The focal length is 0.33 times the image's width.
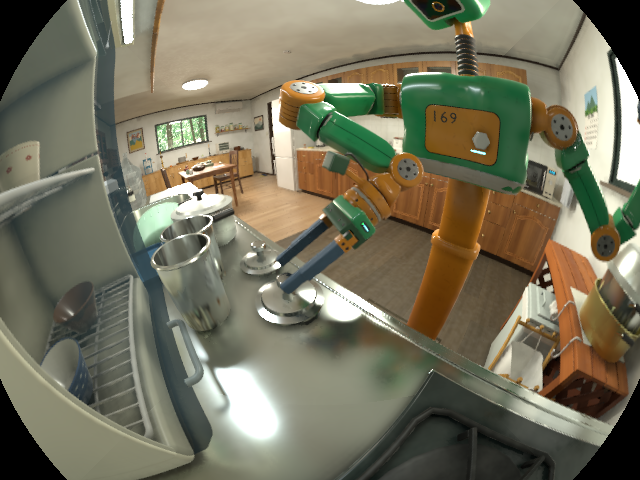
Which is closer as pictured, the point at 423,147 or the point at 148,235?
the point at 423,147

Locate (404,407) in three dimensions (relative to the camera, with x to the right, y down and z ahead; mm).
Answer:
(97, 192, 173)

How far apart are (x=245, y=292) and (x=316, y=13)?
2.34 meters

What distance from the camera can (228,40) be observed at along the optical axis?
4.706ft

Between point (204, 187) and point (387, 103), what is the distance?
5.65m

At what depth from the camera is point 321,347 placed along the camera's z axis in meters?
0.26

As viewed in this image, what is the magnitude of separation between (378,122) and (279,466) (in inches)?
137.28

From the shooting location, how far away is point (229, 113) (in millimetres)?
4922

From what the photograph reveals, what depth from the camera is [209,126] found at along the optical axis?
4700mm

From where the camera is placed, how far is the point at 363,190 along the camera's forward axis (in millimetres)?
268

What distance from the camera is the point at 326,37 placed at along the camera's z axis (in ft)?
5.51

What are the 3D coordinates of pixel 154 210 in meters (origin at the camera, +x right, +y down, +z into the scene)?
(-0.549, -0.098, 0.542)

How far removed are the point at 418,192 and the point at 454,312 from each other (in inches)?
56.29

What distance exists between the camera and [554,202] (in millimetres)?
1019

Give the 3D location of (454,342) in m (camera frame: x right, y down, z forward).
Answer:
(0.860, 0.656, 1.041)

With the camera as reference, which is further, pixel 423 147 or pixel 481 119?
pixel 423 147

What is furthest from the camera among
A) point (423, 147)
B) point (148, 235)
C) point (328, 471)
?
point (148, 235)

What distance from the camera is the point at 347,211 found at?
0.28 m

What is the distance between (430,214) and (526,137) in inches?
86.69

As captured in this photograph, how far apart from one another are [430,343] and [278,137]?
13.511ft

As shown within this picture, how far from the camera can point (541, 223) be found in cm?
118.8

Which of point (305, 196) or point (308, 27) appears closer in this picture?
point (308, 27)

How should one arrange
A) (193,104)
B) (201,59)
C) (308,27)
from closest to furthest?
(308,27), (201,59), (193,104)
